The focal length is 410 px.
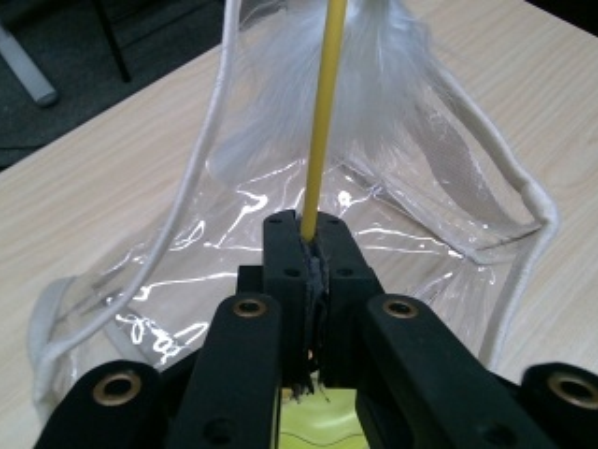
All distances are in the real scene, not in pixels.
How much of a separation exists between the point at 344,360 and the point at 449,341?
0.082 feet

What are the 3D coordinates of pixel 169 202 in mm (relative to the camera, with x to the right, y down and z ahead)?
(-115, -19, 350)

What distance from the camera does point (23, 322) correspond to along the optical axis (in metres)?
0.29

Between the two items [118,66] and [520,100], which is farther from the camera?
[118,66]

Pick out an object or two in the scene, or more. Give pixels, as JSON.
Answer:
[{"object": "thin yellow cord", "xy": [320, 120]}, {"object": "white feathery tuft", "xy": [355, 75]}]

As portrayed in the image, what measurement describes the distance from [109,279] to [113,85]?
1155 mm

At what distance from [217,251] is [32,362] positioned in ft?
0.50

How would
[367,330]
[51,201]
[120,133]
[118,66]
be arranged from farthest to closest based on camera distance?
[118,66] → [120,133] → [51,201] → [367,330]

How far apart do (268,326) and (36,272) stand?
12.67 inches

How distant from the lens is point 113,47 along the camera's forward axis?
1.16 meters

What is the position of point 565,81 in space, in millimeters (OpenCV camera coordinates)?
(277, -150, 446)

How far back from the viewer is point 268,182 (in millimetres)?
359

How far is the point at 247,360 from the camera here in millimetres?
60

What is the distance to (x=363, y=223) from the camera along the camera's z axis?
0.35 metres

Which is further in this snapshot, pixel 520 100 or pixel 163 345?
pixel 520 100

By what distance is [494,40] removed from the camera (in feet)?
1.54

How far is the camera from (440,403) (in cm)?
5.4

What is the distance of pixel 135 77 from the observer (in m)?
1.26
